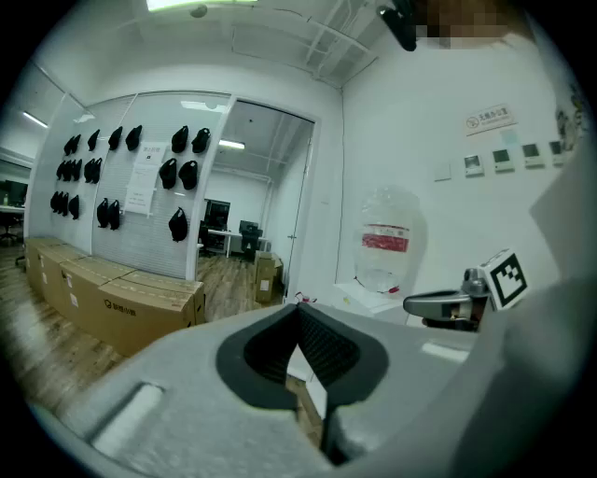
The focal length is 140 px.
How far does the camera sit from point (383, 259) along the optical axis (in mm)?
520

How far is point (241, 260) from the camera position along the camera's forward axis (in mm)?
4180

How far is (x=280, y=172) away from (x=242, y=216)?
198.5cm

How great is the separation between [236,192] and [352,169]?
439.5 centimetres

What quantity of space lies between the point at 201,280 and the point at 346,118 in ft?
10.618

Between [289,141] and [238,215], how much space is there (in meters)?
2.856

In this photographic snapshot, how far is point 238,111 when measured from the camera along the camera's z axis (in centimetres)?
252.2

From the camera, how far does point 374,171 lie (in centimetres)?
86.9

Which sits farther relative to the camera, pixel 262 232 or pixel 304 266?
pixel 262 232

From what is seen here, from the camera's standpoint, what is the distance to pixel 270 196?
484.5cm

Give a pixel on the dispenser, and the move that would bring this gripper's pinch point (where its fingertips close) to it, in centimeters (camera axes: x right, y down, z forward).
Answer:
[384,298], offset (37.2, 22.1, 42.4)

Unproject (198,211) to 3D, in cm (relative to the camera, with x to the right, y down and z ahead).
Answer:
(-82.9, -20.3, 101.9)

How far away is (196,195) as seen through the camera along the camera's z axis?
100.4cm

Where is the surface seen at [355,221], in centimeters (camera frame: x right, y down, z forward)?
(42.6, -10.5, 99.9)

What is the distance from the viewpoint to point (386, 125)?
76.0cm

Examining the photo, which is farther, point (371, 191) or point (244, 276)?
point (244, 276)

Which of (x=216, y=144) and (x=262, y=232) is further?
(x=262, y=232)

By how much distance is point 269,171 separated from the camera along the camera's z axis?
4522mm
